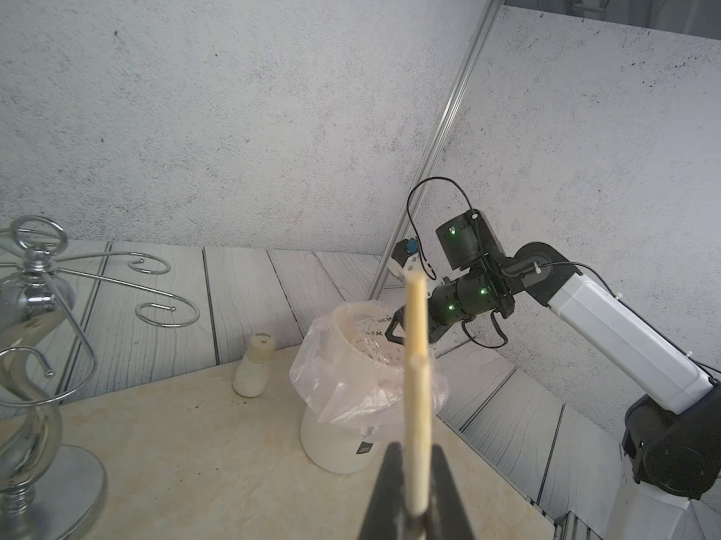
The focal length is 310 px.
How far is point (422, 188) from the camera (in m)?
0.905
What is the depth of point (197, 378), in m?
0.604
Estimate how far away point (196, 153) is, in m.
0.475
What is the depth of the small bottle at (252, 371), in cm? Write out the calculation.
Real size ≈ 12.0 cm
Edge pixels: (245, 396), (265, 334)
Size in the image = √((265 - 245)² + (396 - 334)²) = 65 px
Distance = focal length · real size / size in the image = 310 · 12.0 / 65 = 57.2 cm
